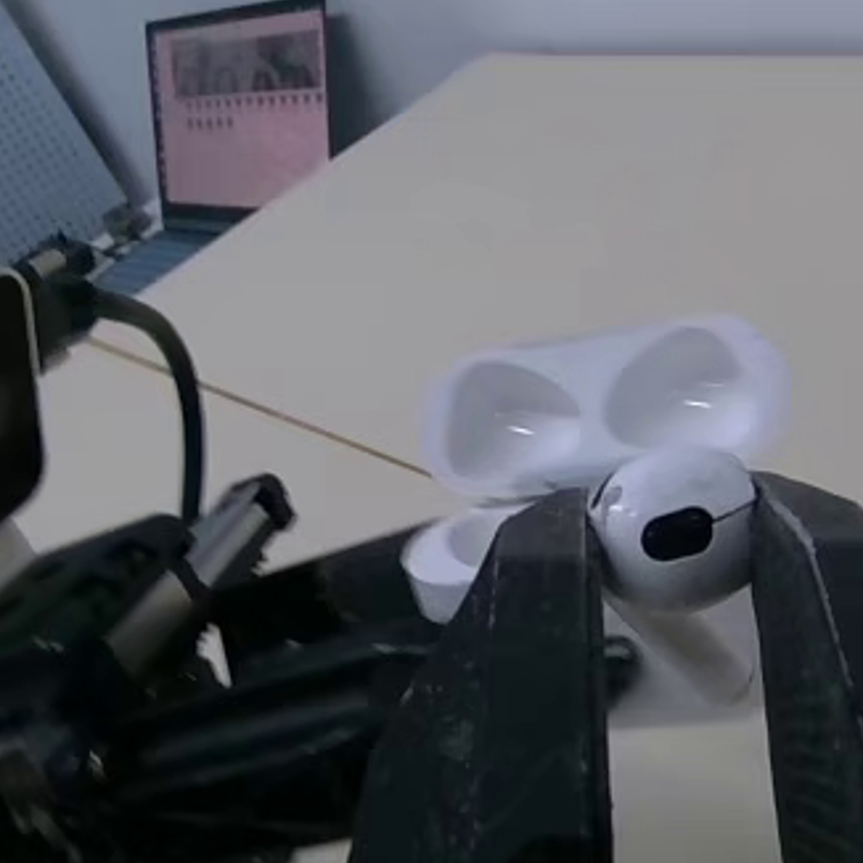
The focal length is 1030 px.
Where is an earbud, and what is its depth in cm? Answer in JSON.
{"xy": [671, 517], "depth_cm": 9.7}
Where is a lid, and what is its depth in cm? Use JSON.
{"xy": [530, 422], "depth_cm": 13.0}
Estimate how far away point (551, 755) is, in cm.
6.2
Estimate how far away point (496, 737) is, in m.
0.064
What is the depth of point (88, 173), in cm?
128.1
